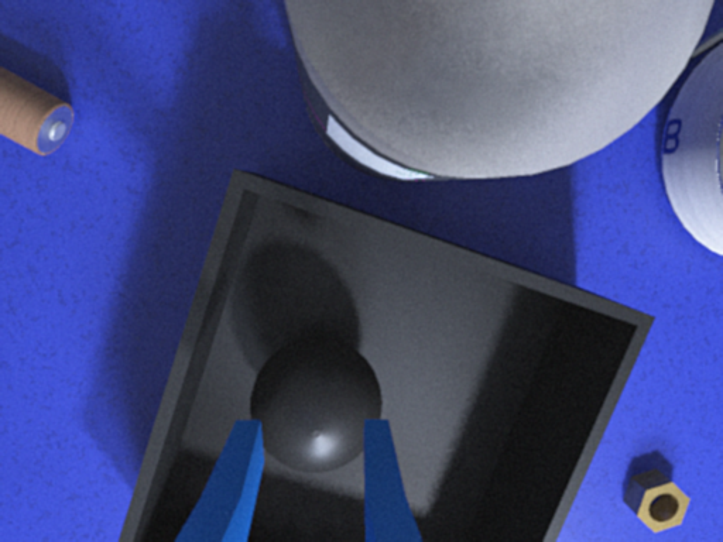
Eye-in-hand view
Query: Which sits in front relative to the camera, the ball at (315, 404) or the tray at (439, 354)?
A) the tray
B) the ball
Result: B
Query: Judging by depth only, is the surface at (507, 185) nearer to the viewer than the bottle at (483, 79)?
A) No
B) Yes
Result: A
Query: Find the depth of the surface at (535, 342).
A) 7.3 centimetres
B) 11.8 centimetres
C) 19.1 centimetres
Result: C
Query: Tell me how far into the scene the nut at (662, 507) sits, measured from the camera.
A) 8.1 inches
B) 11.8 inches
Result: A
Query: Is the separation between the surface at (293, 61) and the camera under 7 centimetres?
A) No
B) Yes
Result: A
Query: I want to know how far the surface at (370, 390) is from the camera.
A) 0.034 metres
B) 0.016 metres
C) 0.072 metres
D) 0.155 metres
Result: D
